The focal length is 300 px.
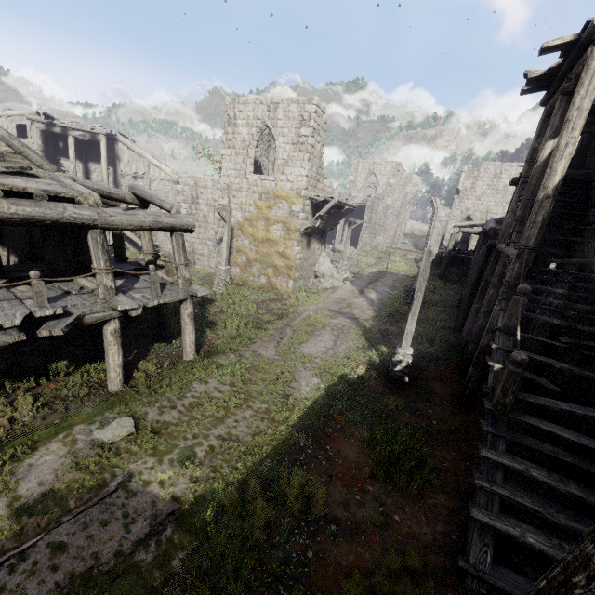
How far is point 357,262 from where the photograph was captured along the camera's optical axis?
3053cm

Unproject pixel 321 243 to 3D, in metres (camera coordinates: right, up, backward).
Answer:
(1.81, 4.16, -22.75)

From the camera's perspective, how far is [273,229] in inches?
742

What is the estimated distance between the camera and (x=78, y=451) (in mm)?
6234

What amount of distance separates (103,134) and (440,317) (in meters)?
28.2

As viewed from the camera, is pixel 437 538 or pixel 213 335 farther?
pixel 213 335

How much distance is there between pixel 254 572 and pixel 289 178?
1741 centimetres

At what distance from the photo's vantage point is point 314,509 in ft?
18.2

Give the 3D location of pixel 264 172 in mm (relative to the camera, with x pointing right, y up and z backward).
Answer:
(-2610, 9890, -23531)

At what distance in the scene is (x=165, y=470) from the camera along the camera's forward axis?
6.14m

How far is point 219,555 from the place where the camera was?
4.90m

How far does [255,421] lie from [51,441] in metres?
4.47

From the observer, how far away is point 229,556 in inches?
178

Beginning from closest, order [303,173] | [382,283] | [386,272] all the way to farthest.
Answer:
[303,173] < [382,283] < [386,272]

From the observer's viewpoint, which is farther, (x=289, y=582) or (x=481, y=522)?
(x=481, y=522)

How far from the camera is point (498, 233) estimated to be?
14117mm

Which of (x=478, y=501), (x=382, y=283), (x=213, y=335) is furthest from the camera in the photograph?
(x=382, y=283)

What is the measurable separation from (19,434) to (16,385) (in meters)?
2.14

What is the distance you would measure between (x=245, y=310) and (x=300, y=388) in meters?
7.77

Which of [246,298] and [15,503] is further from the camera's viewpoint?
[246,298]

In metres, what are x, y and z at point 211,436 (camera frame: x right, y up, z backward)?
(-2.08, -3.36, -7.19)

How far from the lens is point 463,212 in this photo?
3500cm

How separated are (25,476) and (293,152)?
57.2 feet
